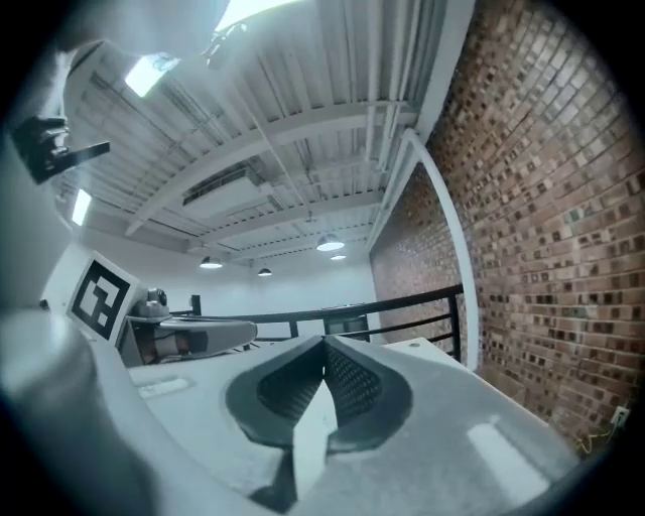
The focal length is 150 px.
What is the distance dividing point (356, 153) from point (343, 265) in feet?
13.238

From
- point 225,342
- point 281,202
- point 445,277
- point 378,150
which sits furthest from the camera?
point 281,202

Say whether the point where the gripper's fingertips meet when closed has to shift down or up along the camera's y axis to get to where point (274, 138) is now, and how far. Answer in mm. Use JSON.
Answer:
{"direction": "up", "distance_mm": 1316}

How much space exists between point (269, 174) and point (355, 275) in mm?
4370

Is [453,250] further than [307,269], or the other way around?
[307,269]

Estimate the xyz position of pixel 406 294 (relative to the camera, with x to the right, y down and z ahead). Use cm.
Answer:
(161.6, 69.3, 271.8)

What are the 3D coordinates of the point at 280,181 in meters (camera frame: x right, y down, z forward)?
(-0.637, -1.147, 2.074)

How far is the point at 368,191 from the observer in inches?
121.36

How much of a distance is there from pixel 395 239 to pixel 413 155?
174.0 cm

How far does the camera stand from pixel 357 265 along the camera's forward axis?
5562mm

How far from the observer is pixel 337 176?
249.9cm

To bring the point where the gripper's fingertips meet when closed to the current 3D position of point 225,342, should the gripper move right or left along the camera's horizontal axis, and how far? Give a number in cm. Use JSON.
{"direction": "left", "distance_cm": 10.2}

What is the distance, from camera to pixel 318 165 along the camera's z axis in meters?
2.088

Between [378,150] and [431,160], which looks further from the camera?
[378,150]

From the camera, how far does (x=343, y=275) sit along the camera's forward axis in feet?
18.160

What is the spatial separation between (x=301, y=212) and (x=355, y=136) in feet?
6.175

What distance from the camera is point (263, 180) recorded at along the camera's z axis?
2.165 meters

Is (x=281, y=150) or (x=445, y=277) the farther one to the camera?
(x=281, y=150)

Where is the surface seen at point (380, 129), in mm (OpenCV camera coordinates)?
(732, -1675, 1548)

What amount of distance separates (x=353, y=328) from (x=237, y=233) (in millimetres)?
6370

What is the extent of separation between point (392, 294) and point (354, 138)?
11.727 ft

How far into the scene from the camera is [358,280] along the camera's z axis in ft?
18.066

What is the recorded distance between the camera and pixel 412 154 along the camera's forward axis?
4.886 ft

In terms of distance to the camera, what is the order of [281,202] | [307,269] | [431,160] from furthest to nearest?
[307,269] > [281,202] > [431,160]

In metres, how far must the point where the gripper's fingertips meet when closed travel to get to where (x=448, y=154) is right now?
1.667

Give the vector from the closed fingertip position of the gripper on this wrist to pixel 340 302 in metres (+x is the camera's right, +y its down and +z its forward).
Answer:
(0.612, 1.553, 5.356)

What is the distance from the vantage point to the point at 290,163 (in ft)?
6.843
